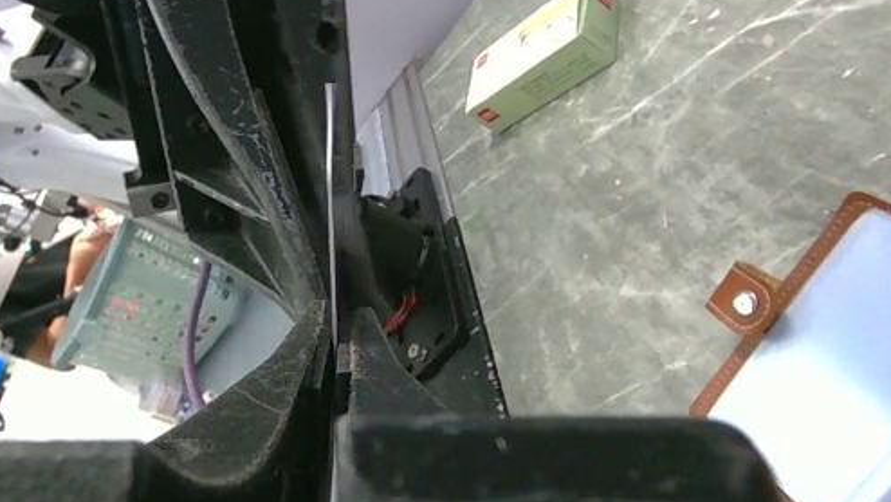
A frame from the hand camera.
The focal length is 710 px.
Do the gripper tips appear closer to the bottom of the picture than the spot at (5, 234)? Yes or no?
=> Yes.
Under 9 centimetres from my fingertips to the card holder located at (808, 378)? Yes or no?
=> No
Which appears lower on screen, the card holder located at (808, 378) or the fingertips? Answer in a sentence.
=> In the picture, the card holder located at (808, 378) appears lower than the fingertips.
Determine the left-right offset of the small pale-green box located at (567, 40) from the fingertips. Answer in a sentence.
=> The lateral shift required before the jaws line up with the small pale-green box is 12.3 centimetres right.
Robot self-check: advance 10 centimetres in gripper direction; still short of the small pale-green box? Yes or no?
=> Yes
